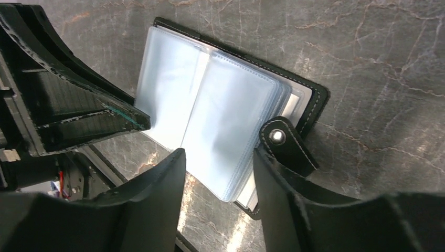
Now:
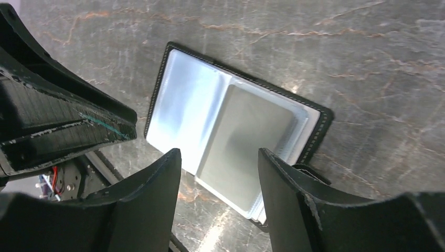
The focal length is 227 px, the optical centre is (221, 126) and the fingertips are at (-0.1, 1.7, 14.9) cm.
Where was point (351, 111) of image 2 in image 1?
[326, 61]
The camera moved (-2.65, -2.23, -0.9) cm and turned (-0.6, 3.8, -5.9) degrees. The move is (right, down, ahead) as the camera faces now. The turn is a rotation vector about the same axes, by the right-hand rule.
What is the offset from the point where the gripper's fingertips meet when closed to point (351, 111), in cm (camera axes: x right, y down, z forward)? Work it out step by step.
Match in image 1: (326, 61)
Lens distortion: small
Without the rotation = (326, 61) rotated by (0.6, -3.8, 5.9) degrees = (315, 70)
Disparity in y = 70 − 111 = -41 px
Pixels from centre = 70 − 126 = -56 px
Depth = (focal length × move down − pixels from centre × move ahead) ÷ disparity = (227 × (-2.23) − (-56) × (-0.9)) ÷ (-41) = (-506.21 − 50.4) ÷ (-41) = -556.61 ÷ (-41) = 13.6 cm
Right of the camera = (x − centre x) × depth ÷ focal length = (351 − 221) × 13.6 ÷ 227 = 7.8 cm
Down from the camera = (y − centre y) × depth ÷ focal length = (111 − 126) × 13.6 ÷ 227 = -0.9 cm
Offset = (right, down, depth) − fingertips = (7.8, -0.9, 13.6) − (-0.1, 1.7, 14.9) = (7.9, -2.6, -1.3) cm
Would closing now pinch that exact spot? no
